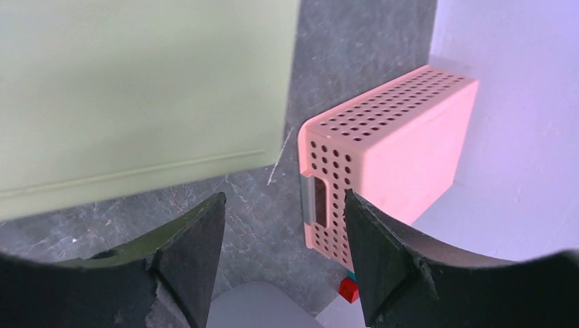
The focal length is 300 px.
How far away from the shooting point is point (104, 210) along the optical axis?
22.2cm

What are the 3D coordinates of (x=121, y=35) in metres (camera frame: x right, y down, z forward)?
(-0.068, -0.053, 0.119)

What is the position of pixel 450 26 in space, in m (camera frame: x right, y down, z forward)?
(0.249, -0.211, 0.448)

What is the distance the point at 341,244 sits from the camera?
0.377 metres

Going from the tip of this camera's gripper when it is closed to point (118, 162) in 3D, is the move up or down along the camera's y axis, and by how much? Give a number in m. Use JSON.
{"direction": "up", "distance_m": 0.018}

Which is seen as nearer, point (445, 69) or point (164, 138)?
point (164, 138)

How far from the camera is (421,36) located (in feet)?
1.390

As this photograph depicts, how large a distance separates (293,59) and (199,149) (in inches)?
6.55

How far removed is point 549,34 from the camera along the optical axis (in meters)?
0.373

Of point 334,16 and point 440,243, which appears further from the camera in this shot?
point 334,16

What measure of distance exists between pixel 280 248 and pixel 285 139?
15.6cm

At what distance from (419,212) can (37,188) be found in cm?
45.9

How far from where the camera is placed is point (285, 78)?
185mm

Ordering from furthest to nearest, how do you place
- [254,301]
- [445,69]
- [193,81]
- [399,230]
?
[445,69] > [254,301] > [193,81] > [399,230]

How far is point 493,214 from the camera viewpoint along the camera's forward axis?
527 mm

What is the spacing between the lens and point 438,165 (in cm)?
42.9

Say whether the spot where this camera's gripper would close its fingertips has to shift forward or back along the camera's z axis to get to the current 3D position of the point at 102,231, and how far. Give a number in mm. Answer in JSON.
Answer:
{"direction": "forward", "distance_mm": 78}

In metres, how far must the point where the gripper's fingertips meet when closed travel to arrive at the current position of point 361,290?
0.056

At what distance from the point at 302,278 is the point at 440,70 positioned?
15.09 inches

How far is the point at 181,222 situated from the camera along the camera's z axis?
0.102 m

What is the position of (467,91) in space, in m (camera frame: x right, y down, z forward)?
(0.245, -0.100, 0.401)

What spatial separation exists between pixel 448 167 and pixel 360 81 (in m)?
0.219

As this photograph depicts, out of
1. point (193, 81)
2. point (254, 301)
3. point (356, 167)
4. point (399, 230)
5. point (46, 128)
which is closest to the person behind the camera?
point (399, 230)

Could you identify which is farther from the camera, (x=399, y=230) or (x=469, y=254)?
(x=399, y=230)

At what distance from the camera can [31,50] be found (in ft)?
0.341

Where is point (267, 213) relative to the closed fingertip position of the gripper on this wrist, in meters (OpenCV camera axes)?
(-0.022, 0.040, 0.199)

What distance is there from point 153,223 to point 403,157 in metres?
0.271
